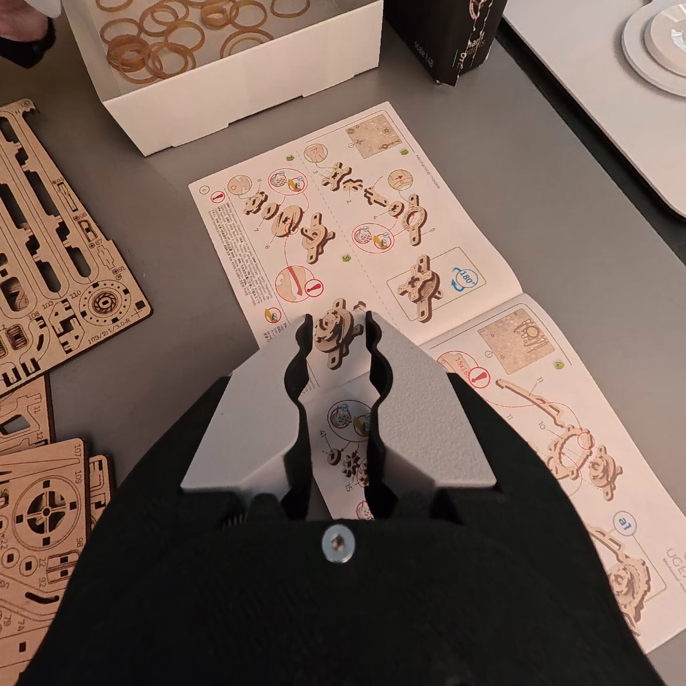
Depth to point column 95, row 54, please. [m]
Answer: About 0.182 m.
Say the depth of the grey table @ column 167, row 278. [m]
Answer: About 0.164 m.
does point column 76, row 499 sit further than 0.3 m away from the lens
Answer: No.
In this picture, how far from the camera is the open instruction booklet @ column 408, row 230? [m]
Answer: About 0.167 m.
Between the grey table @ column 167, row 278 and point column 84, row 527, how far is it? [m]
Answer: About 0.125 m.
